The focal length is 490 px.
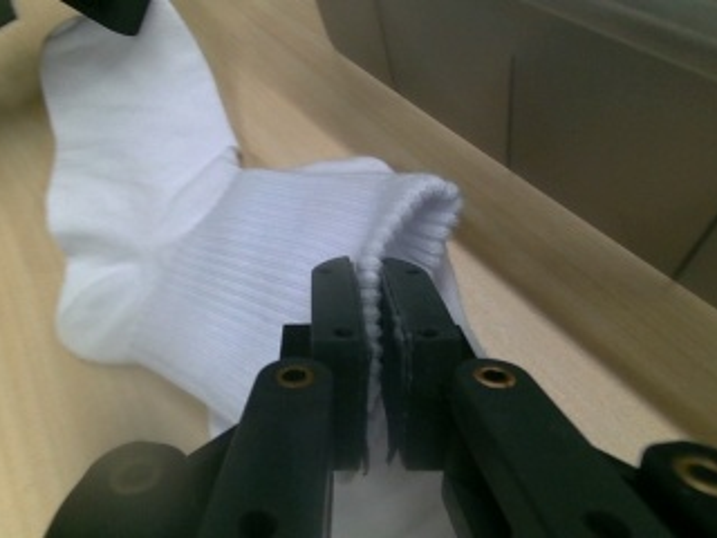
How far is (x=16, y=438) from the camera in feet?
0.512

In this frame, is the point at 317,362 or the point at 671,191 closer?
the point at 317,362

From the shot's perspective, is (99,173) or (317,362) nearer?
(317,362)

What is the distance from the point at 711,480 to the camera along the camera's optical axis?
56mm

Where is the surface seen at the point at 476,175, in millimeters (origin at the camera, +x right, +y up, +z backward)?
(40, 32, -172)

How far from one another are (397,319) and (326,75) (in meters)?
0.165

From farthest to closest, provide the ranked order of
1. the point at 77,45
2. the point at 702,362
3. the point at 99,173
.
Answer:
1. the point at 77,45
2. the point at 99,173
3. the point at 702,362

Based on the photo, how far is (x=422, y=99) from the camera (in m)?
0.185

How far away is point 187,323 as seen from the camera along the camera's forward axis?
0.514ft

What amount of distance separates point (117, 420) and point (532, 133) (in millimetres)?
156

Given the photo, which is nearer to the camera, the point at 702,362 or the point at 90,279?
the point at 702,362

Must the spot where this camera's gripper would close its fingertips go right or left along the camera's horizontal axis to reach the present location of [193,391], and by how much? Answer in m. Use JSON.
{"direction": "left", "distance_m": 0.050}

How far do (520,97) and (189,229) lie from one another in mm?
123

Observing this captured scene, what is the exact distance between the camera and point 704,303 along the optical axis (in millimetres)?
135

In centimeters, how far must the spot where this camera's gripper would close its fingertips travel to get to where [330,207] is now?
5.1

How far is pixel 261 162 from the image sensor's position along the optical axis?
19.8cm

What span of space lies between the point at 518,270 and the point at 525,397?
9.1 cm

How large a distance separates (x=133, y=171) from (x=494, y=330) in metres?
0.163

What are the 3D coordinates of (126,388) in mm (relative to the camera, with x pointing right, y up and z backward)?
(-78, -40, -158)

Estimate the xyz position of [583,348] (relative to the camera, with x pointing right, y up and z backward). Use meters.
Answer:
(0.061, -0.022, -0.137)

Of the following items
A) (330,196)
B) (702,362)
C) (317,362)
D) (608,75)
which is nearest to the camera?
(317,362)

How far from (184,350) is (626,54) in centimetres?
13.6

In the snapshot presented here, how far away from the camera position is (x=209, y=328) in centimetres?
14.9

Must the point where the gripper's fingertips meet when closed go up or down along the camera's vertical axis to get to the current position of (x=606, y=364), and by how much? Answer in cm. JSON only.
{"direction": "down", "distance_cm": 1.9}

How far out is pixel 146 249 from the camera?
18.3cm

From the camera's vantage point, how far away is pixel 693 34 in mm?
80

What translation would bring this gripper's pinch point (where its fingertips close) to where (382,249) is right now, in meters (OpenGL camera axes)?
(0.005, 0.011, -0.004)
